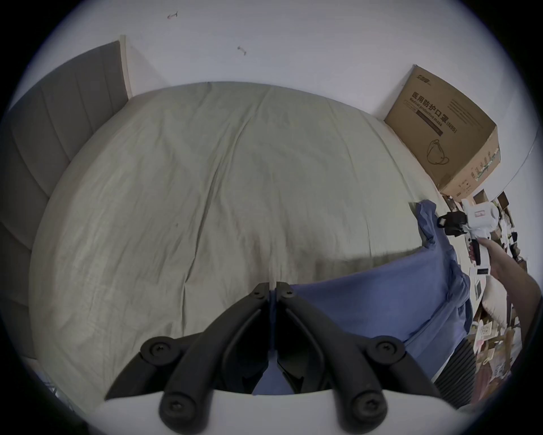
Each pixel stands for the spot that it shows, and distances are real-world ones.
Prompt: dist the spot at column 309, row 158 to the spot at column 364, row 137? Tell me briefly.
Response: Looks like 33.1 cm.

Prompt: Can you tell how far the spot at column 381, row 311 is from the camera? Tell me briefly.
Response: Approximately 17.1 cm.

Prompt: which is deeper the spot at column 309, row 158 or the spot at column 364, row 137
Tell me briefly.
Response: The more distant is the spot at column 364, row 137.

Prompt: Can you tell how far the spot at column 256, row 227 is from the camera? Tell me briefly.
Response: The depth is 21.2 cm.

